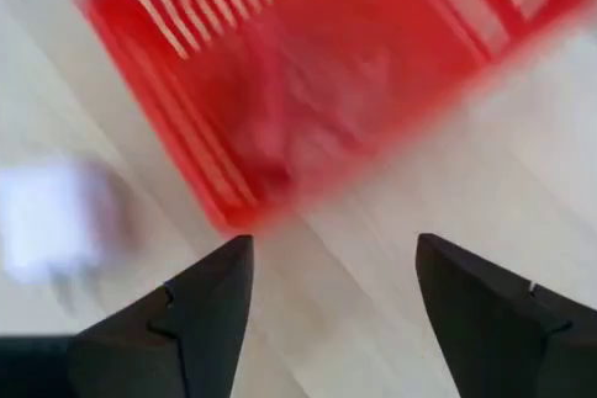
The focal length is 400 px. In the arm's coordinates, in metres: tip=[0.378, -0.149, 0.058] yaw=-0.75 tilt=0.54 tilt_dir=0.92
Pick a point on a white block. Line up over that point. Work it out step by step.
White block: pixel (48, 221)
Going straight down, the gripper lands at: (335, 252)
Error right in the image ≈ -0.114 m
Error up in the image ≈ 0.011 m
Image right, in the arm's axes = (cos(yaw), sin(yaw)) = (cos(-0.75), sin(-0.75)) = (0.732, -0.682)
Image up, in the arm's axes = (-sin(yaw), cos(yaw)) = (0.682, 0.732)
Move = error right * image right + error up * image up = -0.114 * (0.732, -0.682) + 0.011 * (0.682, 0.732) = (-0.076, 0.086) m
Target = tip + move = (0.378, -0.149) + (-0.076, 0.086) = (0.302, -0.063) m
Length of the move = sqrt((-0.076)^2 + 0.086^2) = 0.115 m
Lined up before moving (within 0.02 m)? 0.115 >= 0.02, so no
